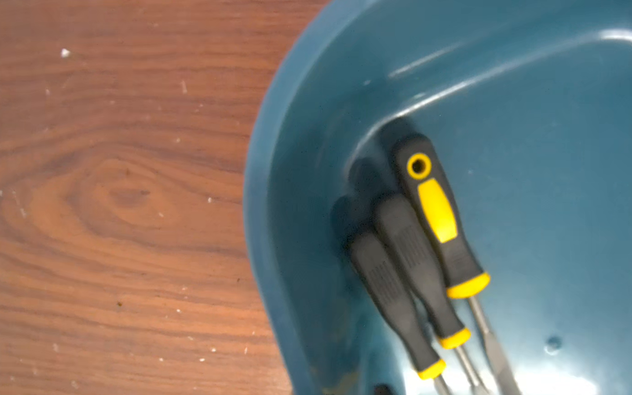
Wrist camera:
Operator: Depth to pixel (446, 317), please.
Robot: 4.3 inches
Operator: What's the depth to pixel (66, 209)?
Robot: 6.0 inches
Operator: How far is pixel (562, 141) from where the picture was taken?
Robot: 4.4 inches
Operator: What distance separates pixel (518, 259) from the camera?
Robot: 4.6 inches
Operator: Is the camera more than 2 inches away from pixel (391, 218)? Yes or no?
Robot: Yes
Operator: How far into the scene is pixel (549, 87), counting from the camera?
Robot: 4.3 inches
